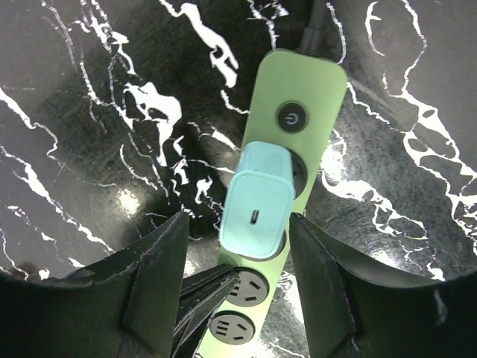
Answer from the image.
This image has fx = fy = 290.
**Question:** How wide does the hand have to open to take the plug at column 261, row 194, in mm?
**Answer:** 28 mm

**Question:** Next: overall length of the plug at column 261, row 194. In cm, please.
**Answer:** 5.8 cm

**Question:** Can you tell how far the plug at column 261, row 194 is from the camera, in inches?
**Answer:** 4.8 in

